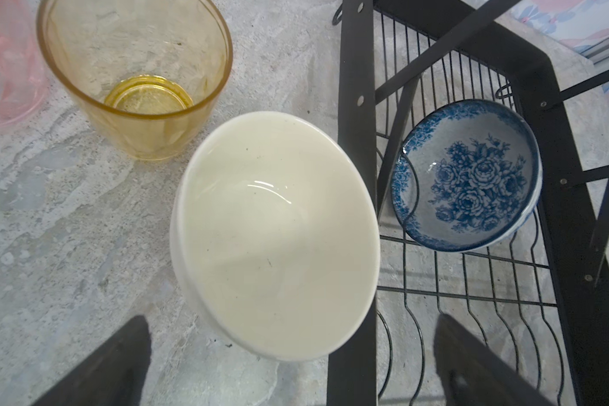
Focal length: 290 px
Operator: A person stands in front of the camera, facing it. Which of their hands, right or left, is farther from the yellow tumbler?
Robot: left
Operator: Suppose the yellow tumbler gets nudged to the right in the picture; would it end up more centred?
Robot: yes
